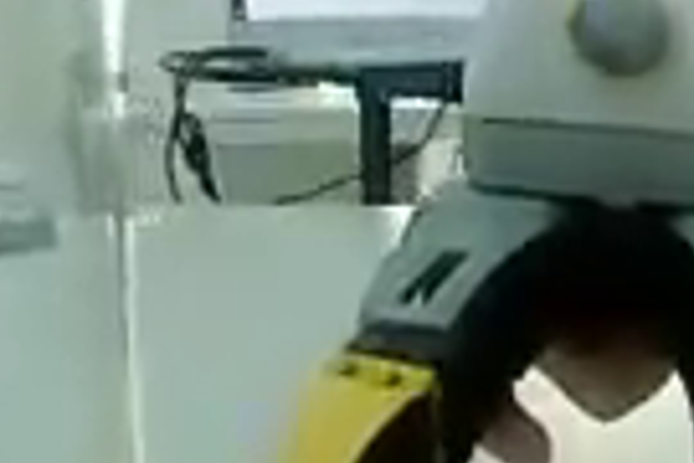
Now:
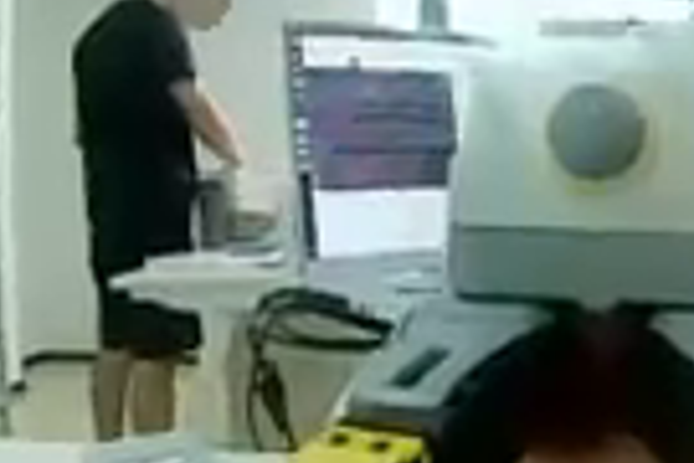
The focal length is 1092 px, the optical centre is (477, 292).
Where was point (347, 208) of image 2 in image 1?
out of view
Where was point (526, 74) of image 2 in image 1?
moved
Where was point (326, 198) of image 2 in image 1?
out of view
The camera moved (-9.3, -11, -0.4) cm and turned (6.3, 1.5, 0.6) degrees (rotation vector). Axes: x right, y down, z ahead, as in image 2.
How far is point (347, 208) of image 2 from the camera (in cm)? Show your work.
Same point in image 1: out of view, so can't triangulate
Depth by eye ≈ 99.6 cm
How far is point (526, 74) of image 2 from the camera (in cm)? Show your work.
Same point in image 1: it moved, so can't triangulate
Depth by eye ≈ 26.5 cm
